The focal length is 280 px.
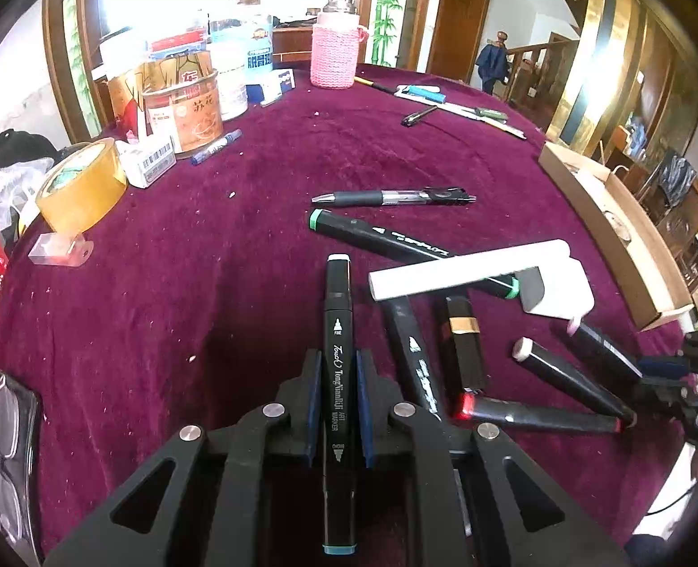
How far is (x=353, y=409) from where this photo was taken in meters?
0.101

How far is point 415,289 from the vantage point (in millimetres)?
134

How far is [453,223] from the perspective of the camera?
8.03 inches

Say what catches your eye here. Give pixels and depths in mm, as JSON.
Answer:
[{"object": "tin", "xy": [183, 111], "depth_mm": 189}, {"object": "green-capped marker", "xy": [396, 241], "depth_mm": 166}, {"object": "maroon tablecloth", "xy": [217, 259], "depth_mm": 160}, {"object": "red-capped marker", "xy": [539, 416], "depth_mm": 108}, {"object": "white bar", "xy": [468, 270], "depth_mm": 135}, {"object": "pink knitted bottle", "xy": [335, 49], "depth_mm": 320}]

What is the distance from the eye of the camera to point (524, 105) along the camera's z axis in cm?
232.2

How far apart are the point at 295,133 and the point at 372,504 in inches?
12.53

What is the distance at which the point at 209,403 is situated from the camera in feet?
0.365

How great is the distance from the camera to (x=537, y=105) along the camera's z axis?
2.155 m

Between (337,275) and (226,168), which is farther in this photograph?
(226,168)

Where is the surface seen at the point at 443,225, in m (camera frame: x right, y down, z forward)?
(0.072, -0.044, 0.201)

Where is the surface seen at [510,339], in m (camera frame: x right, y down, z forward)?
(0.101, 0.035, 0.149)

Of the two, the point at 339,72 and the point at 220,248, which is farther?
the point at 339,72

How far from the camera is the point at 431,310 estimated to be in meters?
0.156

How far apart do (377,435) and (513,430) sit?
0.102 metres

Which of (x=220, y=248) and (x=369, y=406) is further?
(x=220, y=248)

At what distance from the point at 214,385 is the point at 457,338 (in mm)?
123

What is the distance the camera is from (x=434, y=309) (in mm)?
157

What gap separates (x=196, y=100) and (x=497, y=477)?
31.7cm
